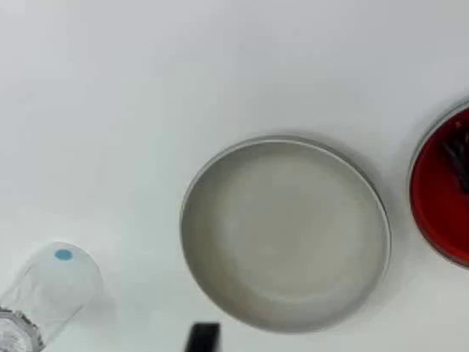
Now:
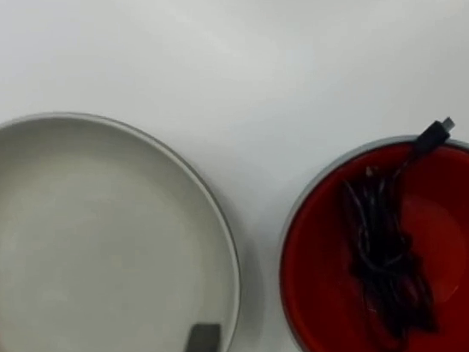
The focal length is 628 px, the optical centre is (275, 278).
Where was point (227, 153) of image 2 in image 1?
[357, 127]
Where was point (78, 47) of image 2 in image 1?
[243, 86]
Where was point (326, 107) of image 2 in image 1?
[419, 77]
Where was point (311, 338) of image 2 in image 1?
[442, 243]
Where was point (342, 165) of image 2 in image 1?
[440, 127]
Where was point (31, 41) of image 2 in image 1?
[213, 92]
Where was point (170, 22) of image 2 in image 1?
[298, 52]
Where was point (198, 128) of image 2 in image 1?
[333, 116]
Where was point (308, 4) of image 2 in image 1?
[390, 10]
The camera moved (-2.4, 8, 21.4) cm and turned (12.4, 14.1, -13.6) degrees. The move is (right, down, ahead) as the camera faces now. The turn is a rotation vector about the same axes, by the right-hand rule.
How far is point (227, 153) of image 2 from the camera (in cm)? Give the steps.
In image 1: (357, 127)
Lens distortion: small
With the camera's turn undone = (357, 127) rotated by (-12.4, -14.1, 13.6) degrees = (219, 270)
Disparity in y = 270 - 153 = 117 px
Pixels from centre = 270 - 278 = -8 px
Depth = (focal length × move down - pixels from centre × move ahead) / disparity = (628 × 8 - (-8) × 21.4) / 117 = (5024 - (-171.2)) / 117 = 5195.2 / 117 = 44.4 cm
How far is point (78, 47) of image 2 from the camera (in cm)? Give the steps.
In image 1: (243, 86)
Lens distortion: small
With the camera's turn undone = (243, 86) rotated by (-12.4, -14.1, 13.6) degrees = (119, 202)
Disparity in y = 202 - 47 = 155 px
Pixels from centre = 202 - 278 = -76 px
Depth = (focal length × move down - pixels from centre × move ahead) / disparity = (628 × 8 - (-76) × 21.4) / 155 = (5024 - (-1626.4)) / 155 = 6650.4 / 155 = 42.9 cm
